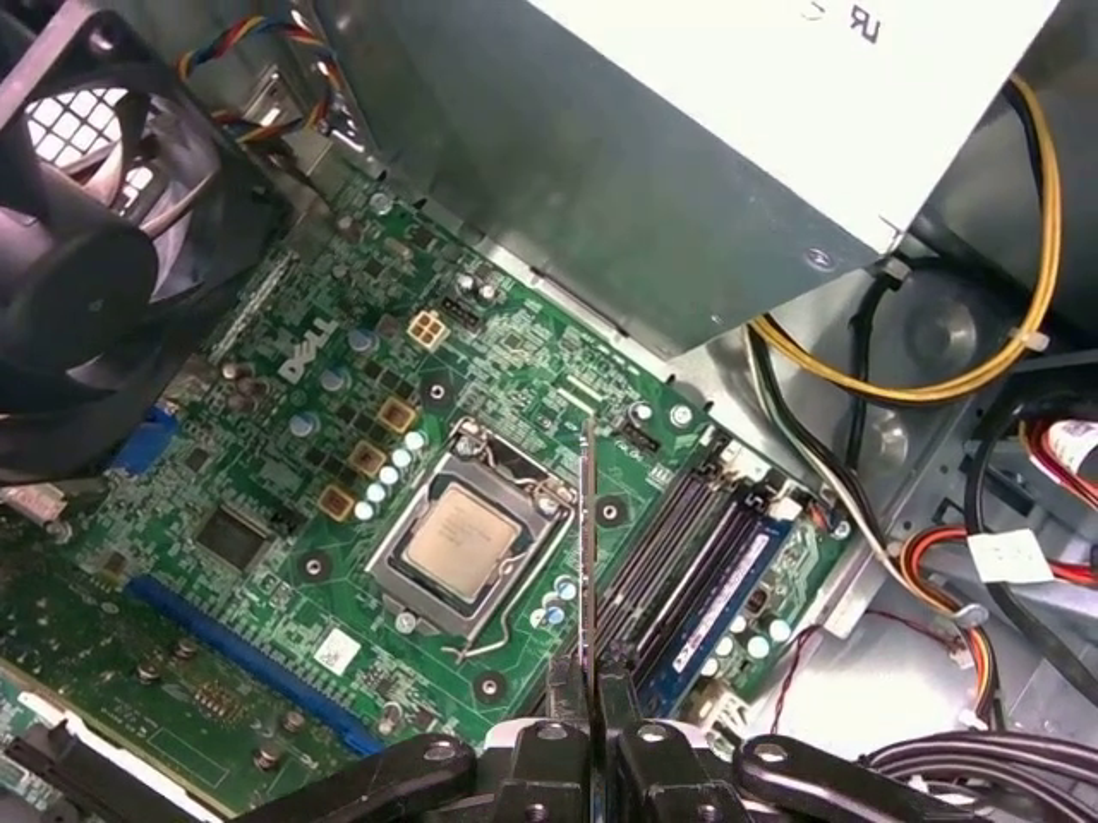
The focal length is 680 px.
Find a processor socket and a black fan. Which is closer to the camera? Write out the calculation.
Processor socket: pixel (486, 513), depth ≈ 23.5 cm
Black fan: pixel (108, 295), depth ≈ 14.4 cm
Compare the depths: 14.4 < 23.5
Closer to the camera: black fan
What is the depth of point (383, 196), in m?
0.245
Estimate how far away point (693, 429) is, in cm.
24.8
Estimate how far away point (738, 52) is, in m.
0.106
